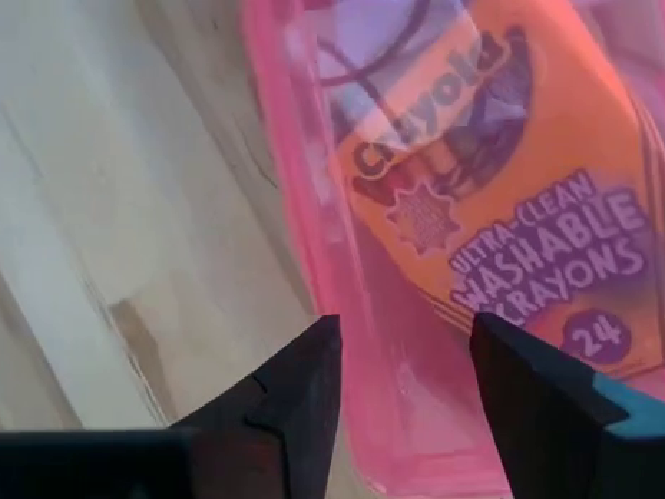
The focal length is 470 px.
Where along the depth axis is the surface at (535, 436), counting from the camera?
(A) 7.3 cm
(B) 3.5 cm
A
please estimate depth for the surface at (95, 168)
(A) 40.0 cm
(B) 19.9 cm
(C) 80.1 cm
B
Of the two, the surface at (290, 473) and the surface at (274, 220), which one is farther back?
(A) the surface at (274, 220)
(B) the surface at (290, 473)
A
Of the surface at (571, 413) and the surface at (228, 52), which one is farther from the camera?
(A) the surface at (228, 52)
(B) the surface at (571, 413)
A
depth from camera for the surface at (188, 185)
(A) 75.5 cm
(B) 18.8 cm
(C) 37.7 cm
B
Checking: how far is the surface at (571, 413) from the surface at (188, 185)?
(A) 35.0 cm
(B) 16.2 cm
B
What's the straight distance from the surface at (95, 168) over to the surface at (535, 436)?
(A) 4.7 cm
(B) 19.3 cm
(C) 9.5 cm
B
